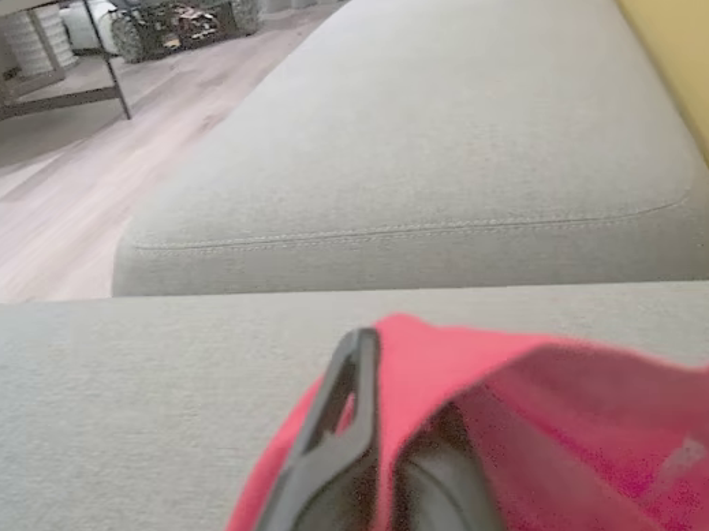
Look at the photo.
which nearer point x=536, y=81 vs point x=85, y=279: point x=536, y=81
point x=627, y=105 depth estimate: 26 inches
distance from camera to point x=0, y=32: 119 inches
